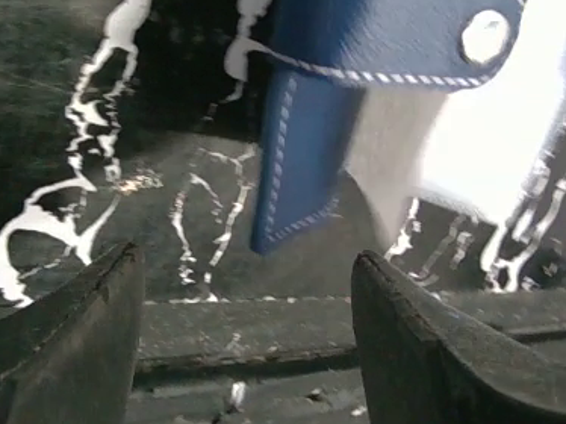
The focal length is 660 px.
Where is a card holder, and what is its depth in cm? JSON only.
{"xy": [392, 20], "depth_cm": 10.7}
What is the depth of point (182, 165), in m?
0.175
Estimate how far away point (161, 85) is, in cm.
16.1
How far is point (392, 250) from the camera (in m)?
0.243
